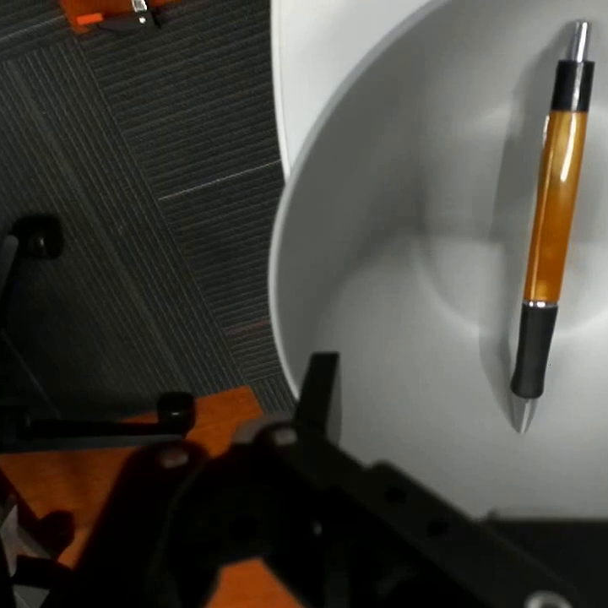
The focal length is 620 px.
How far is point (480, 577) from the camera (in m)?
0.07
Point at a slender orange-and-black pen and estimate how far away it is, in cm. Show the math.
Pixel: (558, 208)
Opposite edges: (533, 209), (573, 215)
Apparent size = sqrt((573 - 533)^2 + (215 - 209)^2) = 40 px
Real size ≈ 1.3 cm
Depth = focal length * real size / apparent size = 620 * 1.3 / 40 = 20.1 cm
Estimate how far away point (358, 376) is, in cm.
20.7
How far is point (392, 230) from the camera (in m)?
0.21
